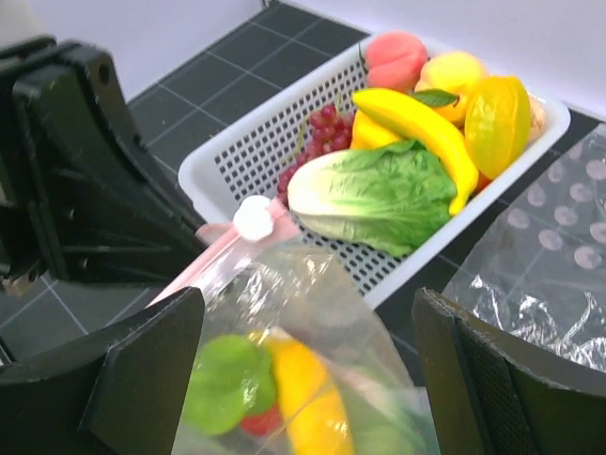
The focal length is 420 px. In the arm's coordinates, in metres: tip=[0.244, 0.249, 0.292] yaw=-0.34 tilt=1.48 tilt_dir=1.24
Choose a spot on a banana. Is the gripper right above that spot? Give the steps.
Banana: at (395, 110)
Spot straight below the gripper: (334, 392)
Offset right in the image ≈ 0.066 m
Offset up in the image ≈ 0.284 m
Image right, in the arm's axes = (cos(yaw), sin(yaw)) = (cos(-0.34), sin(-0.34)) = (0.943, -0.333)
Image up, in the arm's axes = (-sin(yaw), cos(yaw)) = (0.333, 0.943)
Move = offset right * image right + offset up * image up = 0.066 * (0.943, -0.333) + 0.284 * (0.333, 0.943) = (0.157, 0.246) m
Target = tip + move = (0.244, 0.249) + (0.157, 0.246) = (0.401, 0.495) m
Length of the move = sqrt(0.157^2 + 0.246^2) = 0.292 m
Lined up (within 0.02 m)? 0.292 >= 0.02, so no
